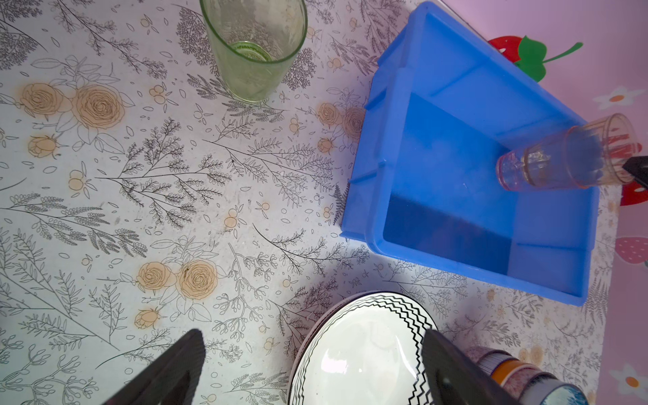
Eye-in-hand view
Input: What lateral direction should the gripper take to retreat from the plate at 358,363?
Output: Left.
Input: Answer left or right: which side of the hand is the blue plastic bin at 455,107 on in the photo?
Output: Right.
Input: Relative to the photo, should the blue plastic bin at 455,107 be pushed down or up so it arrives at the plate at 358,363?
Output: Down.
